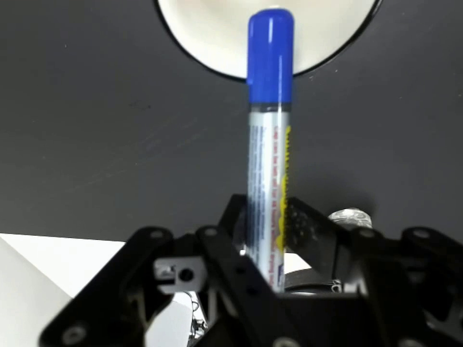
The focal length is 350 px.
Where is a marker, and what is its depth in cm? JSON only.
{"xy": [271, 22], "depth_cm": 13.7}
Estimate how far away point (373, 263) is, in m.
0.099
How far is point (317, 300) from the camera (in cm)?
9.5
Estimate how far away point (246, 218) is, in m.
0.140
